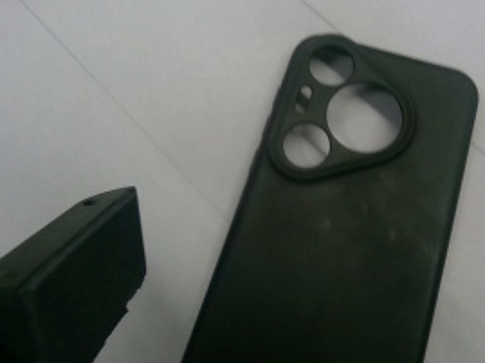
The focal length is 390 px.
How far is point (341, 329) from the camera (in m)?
0.133
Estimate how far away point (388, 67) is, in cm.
15.9
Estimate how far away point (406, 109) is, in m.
0.153
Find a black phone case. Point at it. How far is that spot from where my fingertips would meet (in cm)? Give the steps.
Where the fingertips would meet: pixel (327, 212), depth ≈ 11.2 cm
Black phone case: pixel (312, 329), depth ≈ 13.3 cm
Ahead = object depth - fingertip depth = 13.3 - 11.2 = 2.1 cm
Right of the fingertips ≈ -0.3 cm
Down from the fingertips ≈ 4.2 cm
Distance = √(ahead² + right² + down²) = √(2.1² + (-0.3)² + 4.2²) = 4.7 cm
